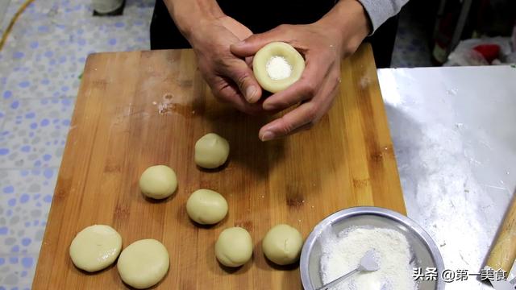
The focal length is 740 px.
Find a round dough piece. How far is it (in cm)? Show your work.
Pixel: (95, 247)
Endpoints: (72, 261), (119, 234)
Apparent size = sqrt((119 - 72)**2 + (261 - 234)**2) = 54 px
Actual size ~ 6.4 cm
Distance = focal length * actual size / apparent size = 740 * 6.4 / 54 = 87.7 cm
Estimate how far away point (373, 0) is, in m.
0.931
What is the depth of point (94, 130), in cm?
98.1
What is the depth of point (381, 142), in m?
0.954
